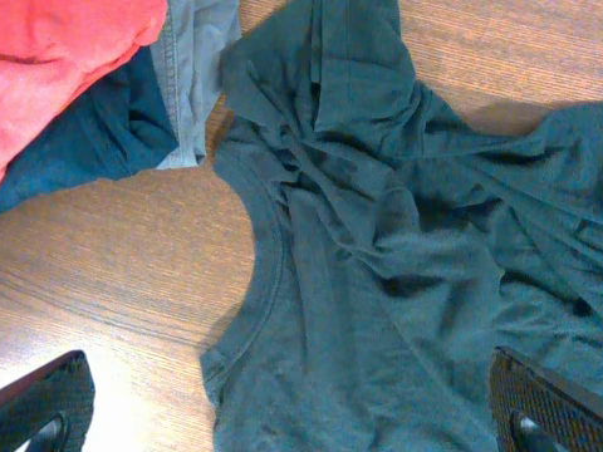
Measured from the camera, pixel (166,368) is 35.3 cm away.
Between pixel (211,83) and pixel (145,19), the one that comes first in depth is pixel (145,19).
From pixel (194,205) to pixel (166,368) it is 14.5 cm.
